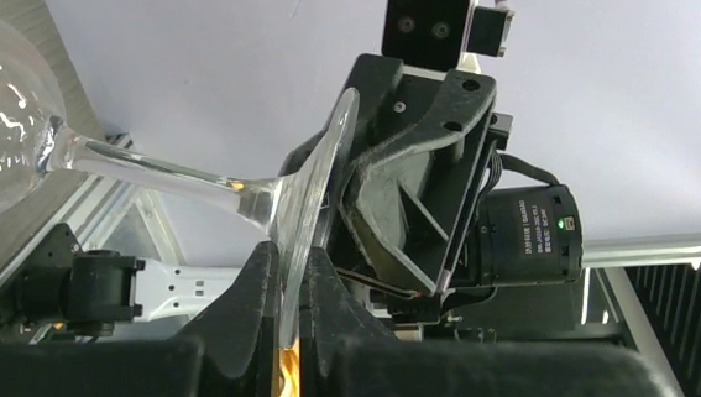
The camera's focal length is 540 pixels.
Query: The spot at pixel (10, 267) further away than the spot at pixel (272, 114)?
Result: No
Query: Compared with the spot at pixel (147, 90), is the spot at pixel (467, 166) closer to the camera?
Result: Yes
Query: Say the depth of the spot at pixel (242, 250). [cm]
Result: 92.0
